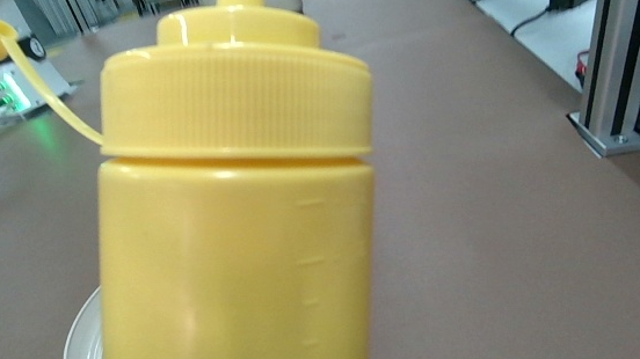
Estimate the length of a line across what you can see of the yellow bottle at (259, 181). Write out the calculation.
Real span ≈ 5.3 cm
Edges: (99, 183), (371, 180)
Span in the image = √((371 − 99)² + (183 − 180)²) = 272 px
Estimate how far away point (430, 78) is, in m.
0.691
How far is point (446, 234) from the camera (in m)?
0.421
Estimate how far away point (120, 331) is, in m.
0.085
